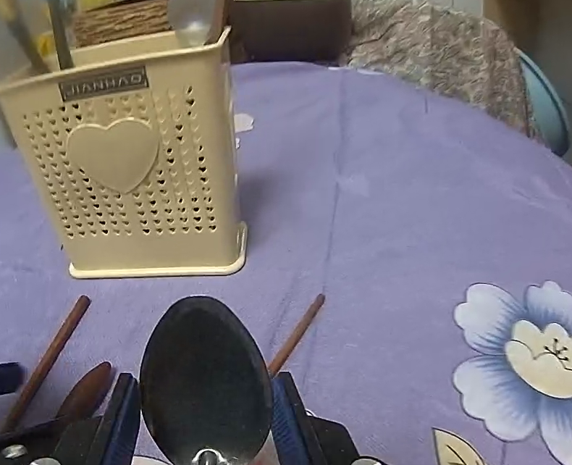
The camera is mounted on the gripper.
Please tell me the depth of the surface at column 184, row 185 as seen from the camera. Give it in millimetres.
It's 264 millimetres away.
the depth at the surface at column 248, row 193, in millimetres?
It's 389 millimetres away.
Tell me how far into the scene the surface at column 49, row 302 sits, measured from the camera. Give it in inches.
Somewhere near 11 inches.
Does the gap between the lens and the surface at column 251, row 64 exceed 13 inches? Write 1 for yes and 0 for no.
1
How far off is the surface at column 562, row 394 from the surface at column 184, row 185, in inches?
They're about 10 inches apart.
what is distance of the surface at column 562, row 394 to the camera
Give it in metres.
Its depth is about 0.21 metres.
